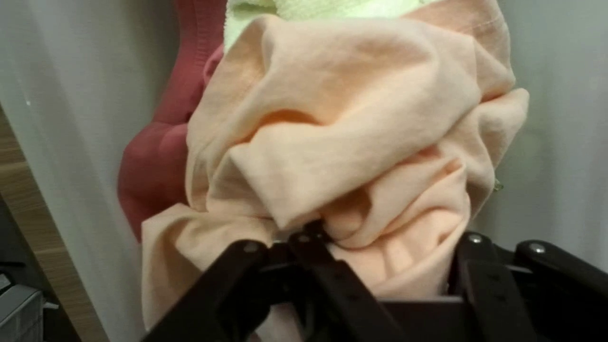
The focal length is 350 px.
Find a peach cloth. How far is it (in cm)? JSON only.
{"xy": [357, 119], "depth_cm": 11.8}
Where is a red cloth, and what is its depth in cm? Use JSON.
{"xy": [153, 165], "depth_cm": 18.6}
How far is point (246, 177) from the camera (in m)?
0.127
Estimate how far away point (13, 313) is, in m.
1.495
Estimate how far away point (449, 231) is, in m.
0.124
